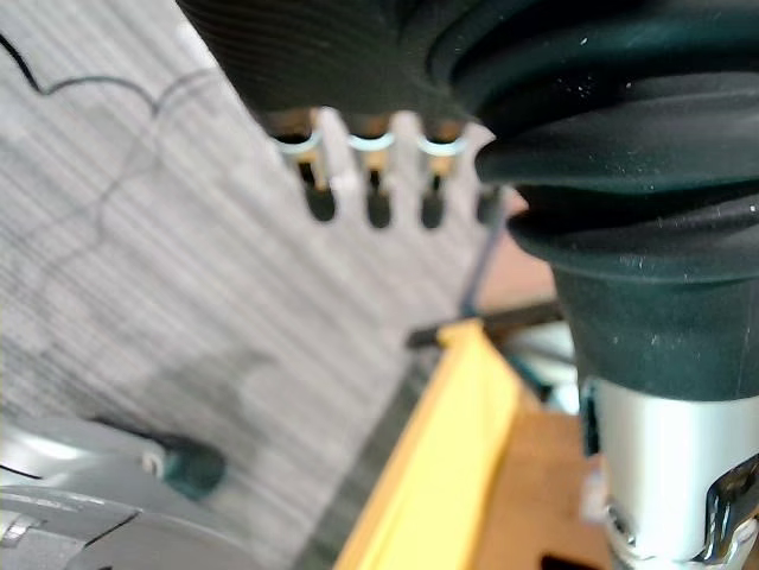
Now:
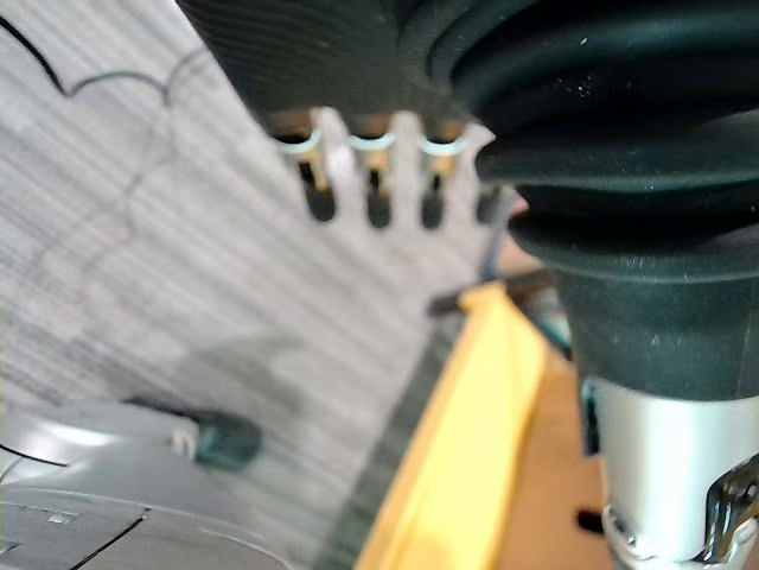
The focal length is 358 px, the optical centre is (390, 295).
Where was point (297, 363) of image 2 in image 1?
[270, 390]
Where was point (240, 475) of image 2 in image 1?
[201, 504]
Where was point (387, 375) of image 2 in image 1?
[361, 407]
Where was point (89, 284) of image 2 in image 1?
[65, 298]
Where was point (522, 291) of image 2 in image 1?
[499, 330]
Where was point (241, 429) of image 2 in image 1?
[205, 456]
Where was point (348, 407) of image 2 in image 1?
[318, 438]
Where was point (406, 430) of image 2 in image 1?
[376, 465]
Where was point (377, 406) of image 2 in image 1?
[349, 438]
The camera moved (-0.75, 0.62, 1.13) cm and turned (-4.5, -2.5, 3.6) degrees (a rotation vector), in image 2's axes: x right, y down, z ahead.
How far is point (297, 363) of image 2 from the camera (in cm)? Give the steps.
Match in image 1: (270, 390)
Lens distortion: small
Without the rotation = (270, 390) rotated by (4.5, 2.5, -3.6) degrees = (294, 366)
Shift in x = 294 - 297 = -3 px, too small to triangulate
Estimated depth: about 59.1 cm
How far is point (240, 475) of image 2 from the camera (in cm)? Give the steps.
Match in image 1: (201, 504)
Lens distortion: small
Without the rotation = (201, 504) rotated by (4.5, 2.5, -3.6) degrees = (240, 474)
Shift in y = 474 - 475 = -1 px, too small to triangulate
Estimated depth: about 51.0 cm
